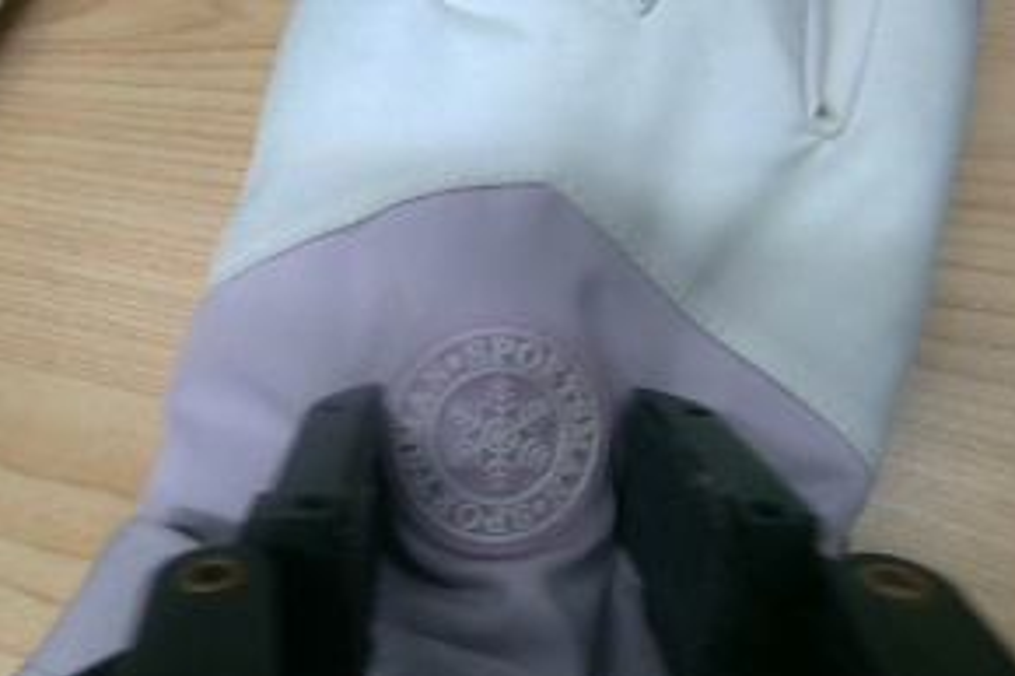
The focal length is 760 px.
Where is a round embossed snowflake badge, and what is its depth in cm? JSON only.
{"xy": [498, 429], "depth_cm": 8.6}
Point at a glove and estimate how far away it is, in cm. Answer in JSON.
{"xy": [593, 201], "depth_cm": 9.1}
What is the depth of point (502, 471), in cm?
8.7
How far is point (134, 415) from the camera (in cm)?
14.1
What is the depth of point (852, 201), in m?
0.093
